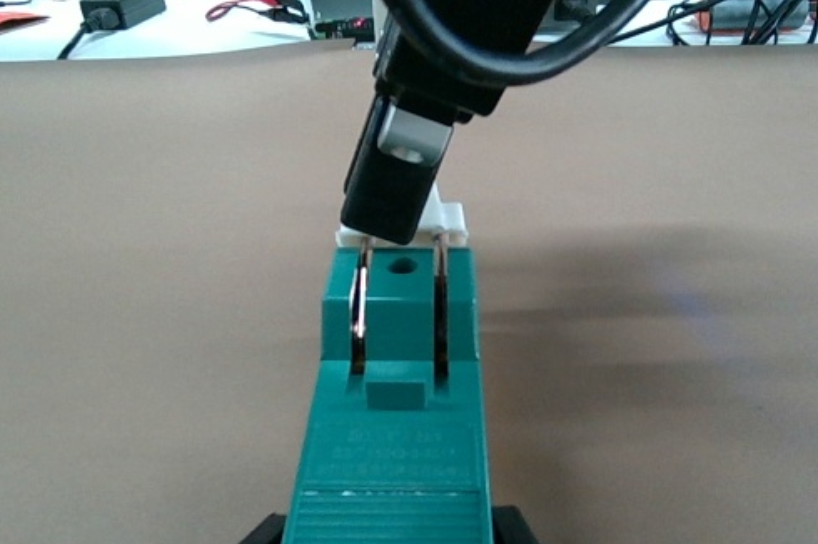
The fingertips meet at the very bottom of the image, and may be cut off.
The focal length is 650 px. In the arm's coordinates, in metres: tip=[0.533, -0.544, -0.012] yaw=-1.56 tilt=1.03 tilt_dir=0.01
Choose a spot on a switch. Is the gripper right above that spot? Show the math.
Switch: pixel (388, 456)
Where the gripper would land: (393, 538)
Gap right in the picture ≈ 0.000 m
Gap up in the picture ≈ -0.001 m
Picture right, in the arm's axes = (cos(yaw), sin(yaw)) = (cos(-1.56), sin(-1.56)) = (0.011, -1.000)
Picture up, in the arm's axes = (-sin(yaw), cos(yaw)) = (1.000, 0.011)
Move = gap right × picture right + gap up × picture up = 0.000 × (0.011, -1.000) + (-0.001) × (1.000, 0.011) = (-0.001, 0.000) m
New position = tip + move = (0.533, -0.544) + (-0.001, 0.000) = (0.532, -0.544) m
Distance to move = √((-0.001)² + 0.000²) = 0.001 m
Lined up (within 0.02 m)? 0.001 < 0.02, so yes
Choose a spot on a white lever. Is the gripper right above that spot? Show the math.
White lever: pixel (454, 226)
Where the gripper would land: (393, 538)
Gap right in the picture ≈ 0.018 m
Gap up in the picture ≈ 0.075 m
Picture right, in the arm's axes = (cos(yaw), sin(yaw)) = (cos(-1.56), sin(-1.56)) = (0.011, -1.000)
Picture up, in the arm's axes = (-sin(yaw), cos(yaw)) = (1.000, 0.011)
Move = gap right × picture right + gap up × picture up = 0.018 × (0.011, -1.000) + 0.075 × (1.000, 0.011) = (0.075, -0.017) m
New position = tip + move = (0.533, -0.544) + (0.075, -0.017) = (0.608, -0.561) m
Distance to move = √(0.075² + (-0.017)²) = 0.077 m
Lined up (within 0.02 m)? 0.077 ≥ 0.02, so no
